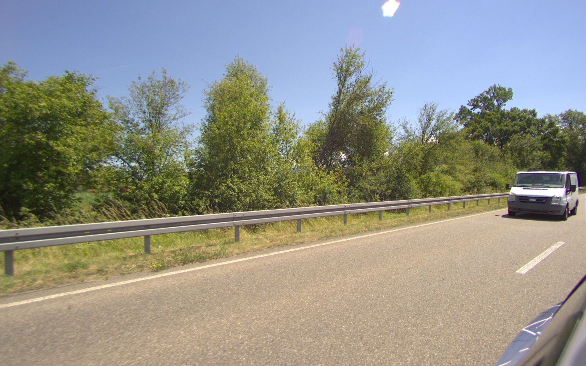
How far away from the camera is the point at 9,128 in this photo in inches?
405

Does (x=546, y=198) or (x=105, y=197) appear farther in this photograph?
(x=546, y=198)

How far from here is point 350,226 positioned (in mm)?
9299

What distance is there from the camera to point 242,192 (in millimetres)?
10509

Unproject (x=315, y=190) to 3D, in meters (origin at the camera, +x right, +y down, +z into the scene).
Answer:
(1.24, 0.48, 14.36)

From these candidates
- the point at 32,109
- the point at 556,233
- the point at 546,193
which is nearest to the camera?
the point at 556,233

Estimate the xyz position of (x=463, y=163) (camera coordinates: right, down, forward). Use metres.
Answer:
(14.73, -1.31, 25.54)

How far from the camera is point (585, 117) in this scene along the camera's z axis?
62304mm

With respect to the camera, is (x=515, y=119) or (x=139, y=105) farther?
(x=515, y=119)

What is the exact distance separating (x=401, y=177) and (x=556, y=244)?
985cm

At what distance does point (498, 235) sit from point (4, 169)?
15886 mm

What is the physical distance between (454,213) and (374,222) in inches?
226

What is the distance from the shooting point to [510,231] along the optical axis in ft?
29.5

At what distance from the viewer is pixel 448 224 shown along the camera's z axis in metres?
10.2

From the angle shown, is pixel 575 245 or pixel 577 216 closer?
pixel 575 245

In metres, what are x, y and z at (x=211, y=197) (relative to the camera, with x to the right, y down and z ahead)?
(-2.71, 0.61, 10.54)

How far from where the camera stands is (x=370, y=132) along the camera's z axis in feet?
65.0

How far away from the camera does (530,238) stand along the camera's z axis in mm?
7805

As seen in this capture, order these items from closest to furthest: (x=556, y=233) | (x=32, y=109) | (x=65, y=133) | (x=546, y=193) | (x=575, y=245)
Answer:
(x=575, y=245)
(x=556, y=233)
(x=32, y=109)
(x=65, y=133)
(x=546, y=193)

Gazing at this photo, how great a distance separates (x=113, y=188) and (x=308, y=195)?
22.6 feet

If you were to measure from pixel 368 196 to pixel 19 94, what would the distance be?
15078 millimetres

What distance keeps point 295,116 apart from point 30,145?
11.0 m

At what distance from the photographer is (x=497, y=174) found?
2944 cm
